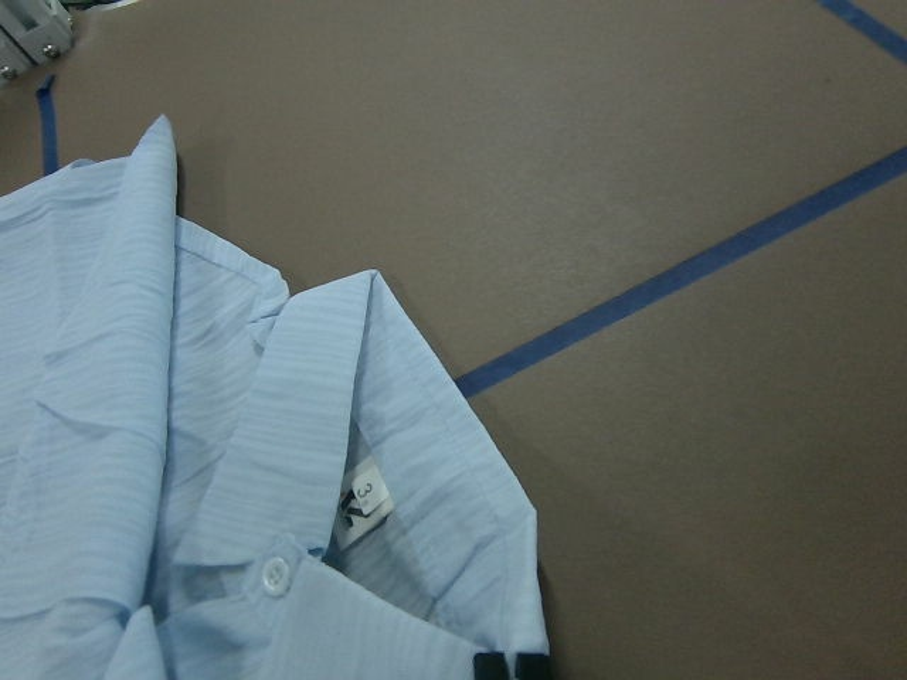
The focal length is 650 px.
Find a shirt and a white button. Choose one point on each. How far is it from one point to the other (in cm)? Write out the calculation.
Shirt: at (203, 421), depth ≈ 27.6 cm
White button: at (275, 573), depth ≈ 21.9 cm
Gap across the image ≈ 6.3 cm
Depth gap = 27.6 - 21.9 = 5.7 cm
Total distance = √(gap across the image² + depth gap²) = √(6.3² + 5.7²) = 8.5 cm
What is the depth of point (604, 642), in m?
0.20
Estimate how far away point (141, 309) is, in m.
0.29
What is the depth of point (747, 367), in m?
0.23
